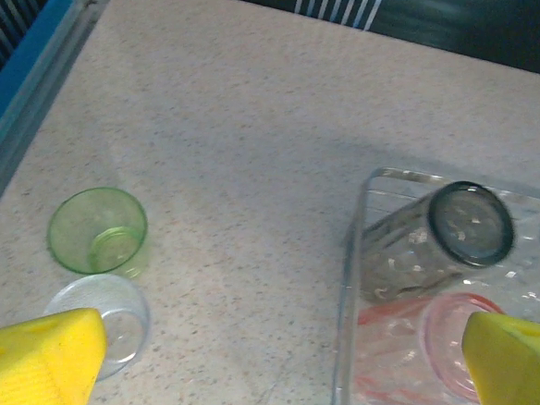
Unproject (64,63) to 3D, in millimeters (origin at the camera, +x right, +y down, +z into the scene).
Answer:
(-258, -174, 450)

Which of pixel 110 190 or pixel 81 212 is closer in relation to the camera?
pixel 110 190

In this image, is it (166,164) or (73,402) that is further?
(166,164)

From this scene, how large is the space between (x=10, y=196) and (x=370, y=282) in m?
0.36

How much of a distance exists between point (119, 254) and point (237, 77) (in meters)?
0.27

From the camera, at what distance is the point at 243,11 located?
0.53m

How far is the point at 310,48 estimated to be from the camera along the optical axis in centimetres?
51.4

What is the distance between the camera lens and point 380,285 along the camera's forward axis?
1.005ft

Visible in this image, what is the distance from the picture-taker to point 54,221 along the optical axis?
28.1 cm

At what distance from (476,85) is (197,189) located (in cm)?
44.7

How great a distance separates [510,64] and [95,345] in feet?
2.26

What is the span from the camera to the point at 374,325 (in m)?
0.26

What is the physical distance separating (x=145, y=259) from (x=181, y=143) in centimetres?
13.9

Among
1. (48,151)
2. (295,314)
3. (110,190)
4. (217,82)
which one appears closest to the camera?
(110,190)

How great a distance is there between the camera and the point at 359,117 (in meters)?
0.47

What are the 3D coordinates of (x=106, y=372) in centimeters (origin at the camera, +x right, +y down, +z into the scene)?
(-13.8, 14.4, 30.7)

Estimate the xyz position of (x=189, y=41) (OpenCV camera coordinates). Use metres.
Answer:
(-0.110, -0.219, 0.486)

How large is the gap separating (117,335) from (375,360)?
223mm

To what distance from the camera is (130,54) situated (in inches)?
18.21

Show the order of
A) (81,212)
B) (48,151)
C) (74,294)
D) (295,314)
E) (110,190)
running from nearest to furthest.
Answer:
(74,294) → (110,190) → (81,212) → (295,314) → (48,151)

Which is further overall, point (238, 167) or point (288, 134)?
point (288, 134)

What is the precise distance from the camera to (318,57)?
1.666 ft

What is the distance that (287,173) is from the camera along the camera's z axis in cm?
42.1
